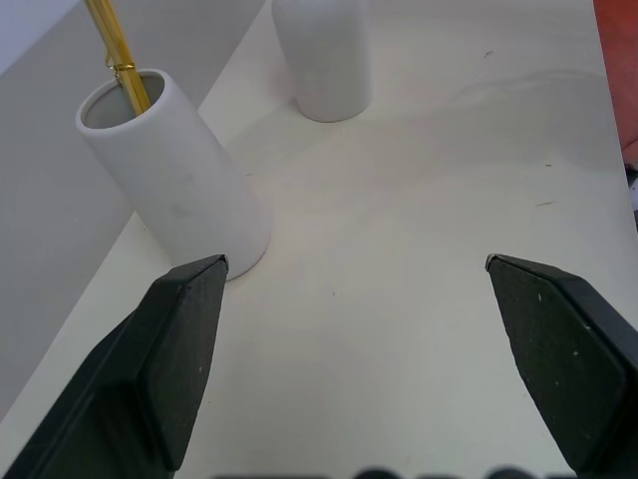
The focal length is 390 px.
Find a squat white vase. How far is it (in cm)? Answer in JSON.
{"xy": [162, 155], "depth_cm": 21.7}
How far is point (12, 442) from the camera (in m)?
0.271
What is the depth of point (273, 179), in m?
0.350
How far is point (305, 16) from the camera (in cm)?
29.9
